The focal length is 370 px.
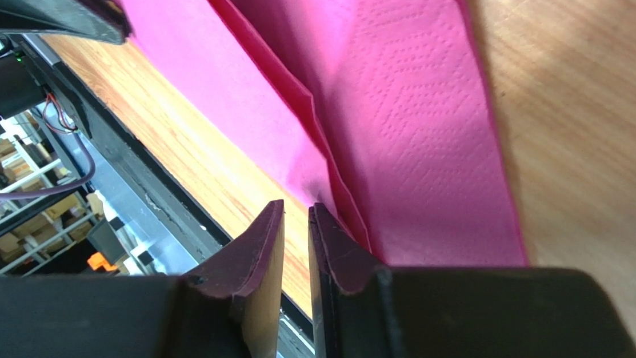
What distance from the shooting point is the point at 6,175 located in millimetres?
3532

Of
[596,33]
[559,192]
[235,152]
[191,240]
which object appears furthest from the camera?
[191,240]

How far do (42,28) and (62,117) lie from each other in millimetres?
311

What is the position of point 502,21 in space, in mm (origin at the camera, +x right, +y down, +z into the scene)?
(35, -30, 70)

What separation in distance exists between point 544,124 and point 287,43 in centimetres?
7.2

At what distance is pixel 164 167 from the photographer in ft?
1.08

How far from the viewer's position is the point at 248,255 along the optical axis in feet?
0.29

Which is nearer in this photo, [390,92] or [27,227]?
[390,92]

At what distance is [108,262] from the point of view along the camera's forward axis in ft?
11.88

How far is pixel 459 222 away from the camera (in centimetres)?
10.6

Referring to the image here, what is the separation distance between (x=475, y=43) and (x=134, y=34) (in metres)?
0.17

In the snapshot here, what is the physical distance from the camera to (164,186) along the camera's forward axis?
0.34 m

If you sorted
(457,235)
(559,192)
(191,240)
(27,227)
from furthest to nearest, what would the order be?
(27,227) → (191,240) → (457,235) → (559,192)

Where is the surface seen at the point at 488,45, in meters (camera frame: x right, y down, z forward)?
(0.034, -0.027, 0.075)

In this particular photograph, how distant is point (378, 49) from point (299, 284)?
185 millimetres

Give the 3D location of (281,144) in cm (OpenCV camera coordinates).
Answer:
(-1.4, -1.3, 14.1)

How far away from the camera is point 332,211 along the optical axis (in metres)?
0.14

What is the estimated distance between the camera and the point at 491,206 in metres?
0.10

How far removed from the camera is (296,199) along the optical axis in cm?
17.2

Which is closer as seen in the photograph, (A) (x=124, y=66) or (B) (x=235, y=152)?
(B) (x=235, y=152)

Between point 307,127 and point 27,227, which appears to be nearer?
point 307,127

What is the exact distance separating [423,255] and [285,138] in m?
0.06

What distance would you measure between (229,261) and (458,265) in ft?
0.23
